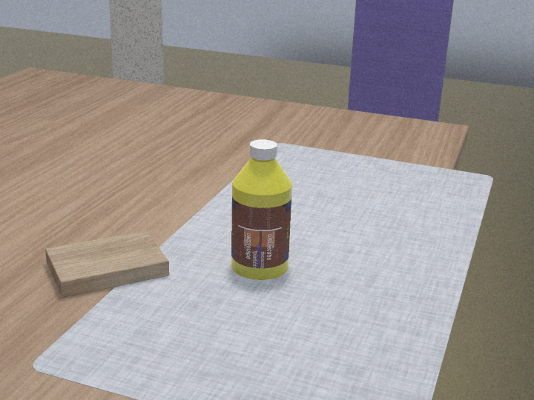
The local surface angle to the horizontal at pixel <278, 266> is 89 degrees.
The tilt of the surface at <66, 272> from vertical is 90 degrees.
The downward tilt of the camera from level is 24 degrees.
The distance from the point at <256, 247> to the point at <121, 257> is 0.155 m.
